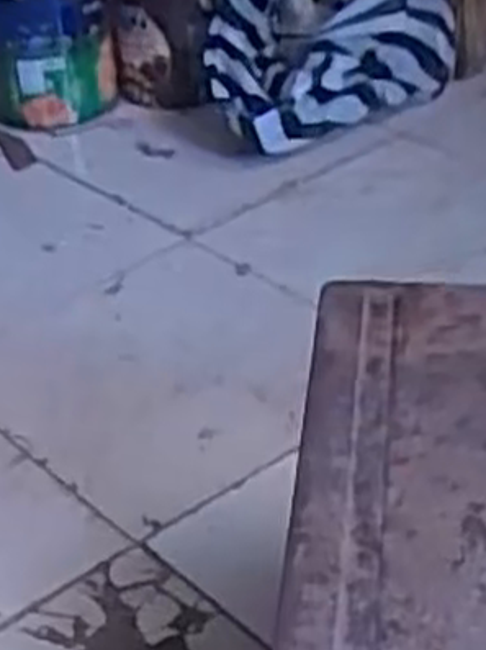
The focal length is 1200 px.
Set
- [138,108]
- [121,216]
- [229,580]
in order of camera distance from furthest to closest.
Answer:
[138,108]
[121,216]
[229,580]

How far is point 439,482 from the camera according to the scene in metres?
0.517

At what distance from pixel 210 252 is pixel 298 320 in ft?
0.444

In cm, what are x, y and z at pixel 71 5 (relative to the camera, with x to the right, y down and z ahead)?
(-17.7, -32.6, 125.3)

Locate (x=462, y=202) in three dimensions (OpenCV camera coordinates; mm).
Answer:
(209, -117, 1210)

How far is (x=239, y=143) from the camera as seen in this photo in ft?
4.112

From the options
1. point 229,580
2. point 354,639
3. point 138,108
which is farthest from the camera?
point 138,108

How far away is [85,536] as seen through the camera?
0.829m

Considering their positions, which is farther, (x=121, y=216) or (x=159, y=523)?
(x=121, y=216)

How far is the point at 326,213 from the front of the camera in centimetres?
116.9

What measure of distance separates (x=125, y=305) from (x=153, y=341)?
0.190ft

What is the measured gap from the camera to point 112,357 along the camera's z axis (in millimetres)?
1016

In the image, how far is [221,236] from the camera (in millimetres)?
1125

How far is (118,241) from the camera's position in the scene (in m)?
1.149

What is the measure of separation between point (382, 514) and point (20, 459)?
17.84 inches

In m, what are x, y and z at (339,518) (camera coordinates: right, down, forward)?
(0.040, 0.080, 0.499)

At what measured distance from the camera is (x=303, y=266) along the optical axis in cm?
108.1

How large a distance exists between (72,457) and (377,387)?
383 mm

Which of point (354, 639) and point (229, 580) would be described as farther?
point (229, 580)

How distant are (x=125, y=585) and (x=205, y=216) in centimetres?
46.6

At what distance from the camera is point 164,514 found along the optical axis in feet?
2.740

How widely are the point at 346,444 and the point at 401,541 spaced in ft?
0.203
